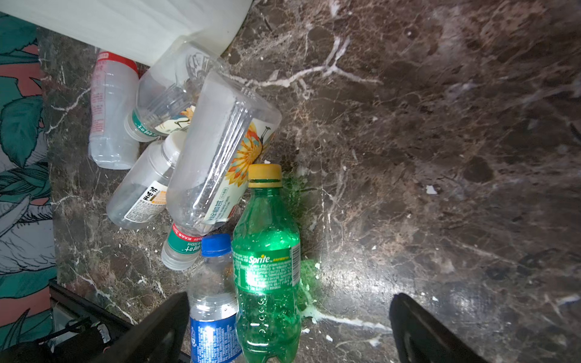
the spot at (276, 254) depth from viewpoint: 16.1 cm
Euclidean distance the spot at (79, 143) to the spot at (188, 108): 39.7 cm
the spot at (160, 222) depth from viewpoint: 31.2 cm
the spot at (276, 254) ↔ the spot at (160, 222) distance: 23.9 cm
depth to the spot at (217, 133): 16.4 cm
